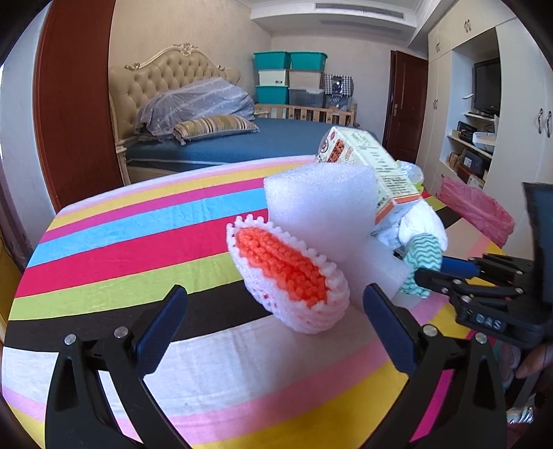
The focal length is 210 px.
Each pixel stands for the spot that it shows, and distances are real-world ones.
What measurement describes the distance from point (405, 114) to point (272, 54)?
2.473 meters

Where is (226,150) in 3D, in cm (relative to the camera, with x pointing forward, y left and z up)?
(109.3, 26.8, 41.9)

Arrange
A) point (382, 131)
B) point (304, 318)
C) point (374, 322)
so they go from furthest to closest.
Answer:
point (382, 131), point (304, 318), point (374, 322)

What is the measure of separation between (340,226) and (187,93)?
6.146 ft

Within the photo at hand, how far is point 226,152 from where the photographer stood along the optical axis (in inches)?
42.90

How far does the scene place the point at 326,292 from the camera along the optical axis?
0.119 metres

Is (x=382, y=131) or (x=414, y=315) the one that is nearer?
(x=414, y=315)

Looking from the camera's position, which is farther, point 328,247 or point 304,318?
point 328,247

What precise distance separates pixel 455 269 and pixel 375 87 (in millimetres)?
4133

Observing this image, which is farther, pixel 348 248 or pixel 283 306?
pixel 348 248

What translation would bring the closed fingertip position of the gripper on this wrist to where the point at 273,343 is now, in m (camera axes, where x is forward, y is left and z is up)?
(0.015, 0.002, -0.054)

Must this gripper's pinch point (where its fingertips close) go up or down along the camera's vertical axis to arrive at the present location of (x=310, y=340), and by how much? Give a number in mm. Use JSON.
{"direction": "down", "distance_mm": 53}

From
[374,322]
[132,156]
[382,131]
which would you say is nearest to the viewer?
[374,322]

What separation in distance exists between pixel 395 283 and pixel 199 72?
268.5cm

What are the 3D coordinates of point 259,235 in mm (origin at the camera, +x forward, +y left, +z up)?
(140, 11, -5)

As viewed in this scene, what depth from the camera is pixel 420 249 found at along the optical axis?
17.1cm

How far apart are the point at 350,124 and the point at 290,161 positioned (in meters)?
2.984

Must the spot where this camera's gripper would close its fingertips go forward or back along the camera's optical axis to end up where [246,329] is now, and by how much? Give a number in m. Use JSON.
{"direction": "forward", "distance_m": 0.024}

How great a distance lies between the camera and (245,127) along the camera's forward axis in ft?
4.450

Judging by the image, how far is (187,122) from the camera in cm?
125.1

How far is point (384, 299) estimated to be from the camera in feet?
0.286

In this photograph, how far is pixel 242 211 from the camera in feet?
0.967

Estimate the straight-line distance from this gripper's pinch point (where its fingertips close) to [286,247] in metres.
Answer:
0.024

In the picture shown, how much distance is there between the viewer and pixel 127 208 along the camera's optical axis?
0.985 ft

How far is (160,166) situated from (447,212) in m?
1.581

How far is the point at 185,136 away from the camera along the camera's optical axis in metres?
1.168

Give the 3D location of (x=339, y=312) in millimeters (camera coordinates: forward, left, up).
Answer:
(125, -40, -54)
